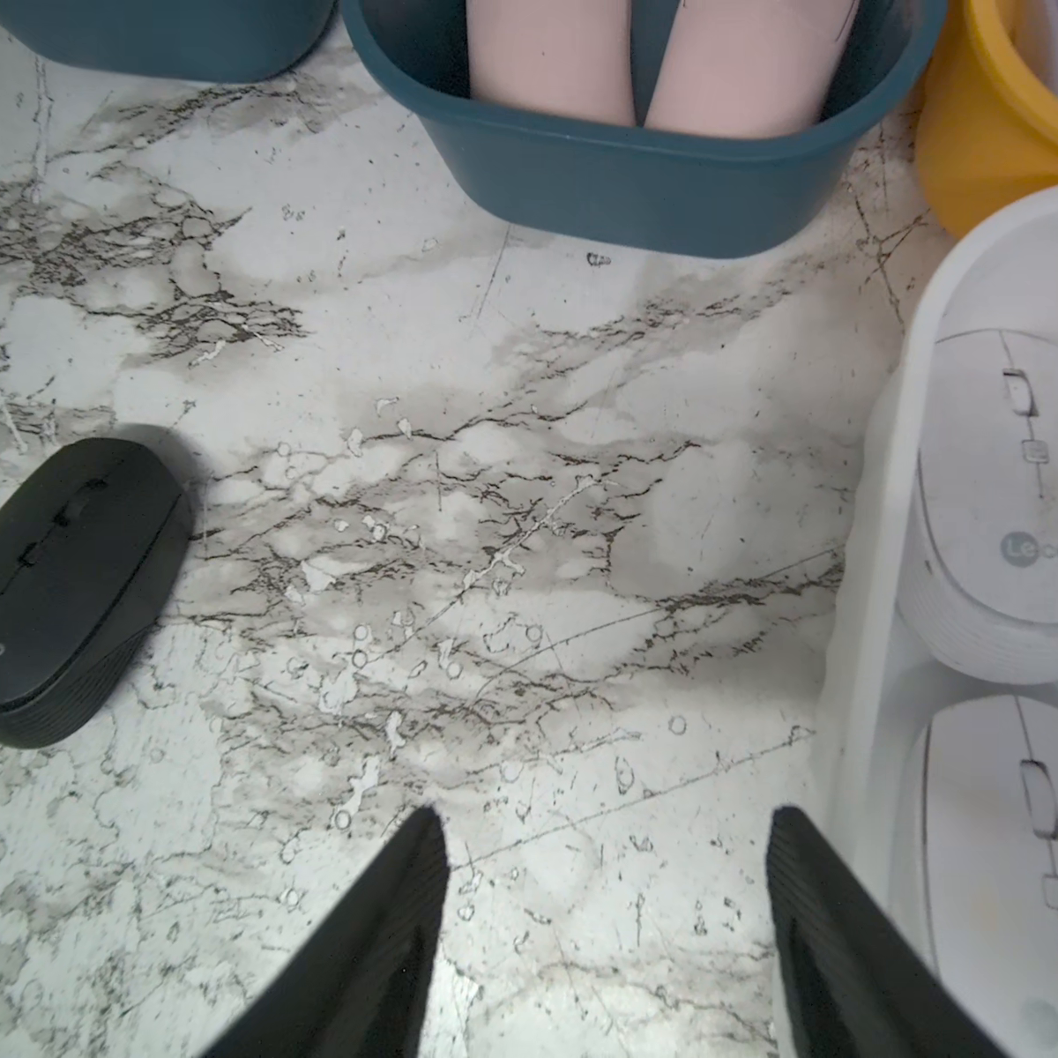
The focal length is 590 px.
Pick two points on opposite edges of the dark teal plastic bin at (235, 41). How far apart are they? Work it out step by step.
Actual size ≈ 12.2 cm
Opposite edges: (20, 41), (315, 41)
Size in the image = 315 - 20 = 295 px
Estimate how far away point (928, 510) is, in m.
0.164
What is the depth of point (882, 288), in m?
0.209
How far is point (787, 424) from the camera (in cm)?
20.3
